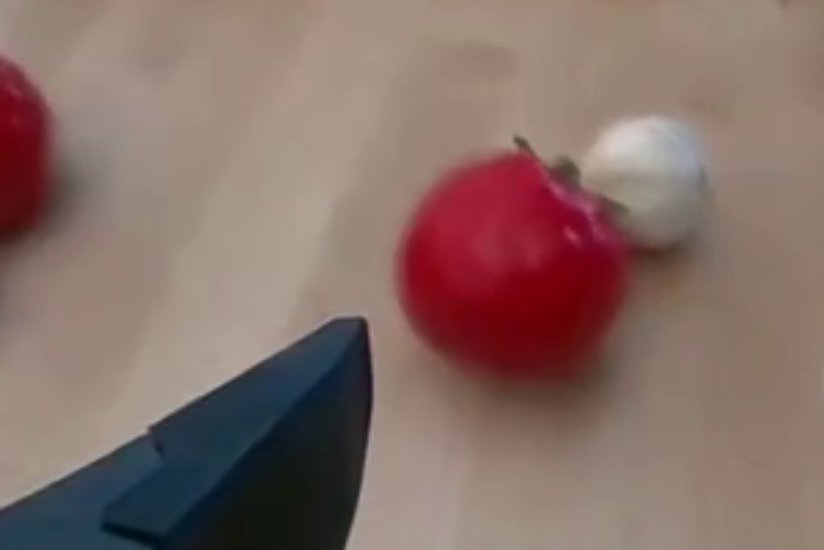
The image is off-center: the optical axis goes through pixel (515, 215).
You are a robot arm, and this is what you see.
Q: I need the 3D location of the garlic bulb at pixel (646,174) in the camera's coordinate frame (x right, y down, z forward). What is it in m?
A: (0.043, -0.013, 0.292)
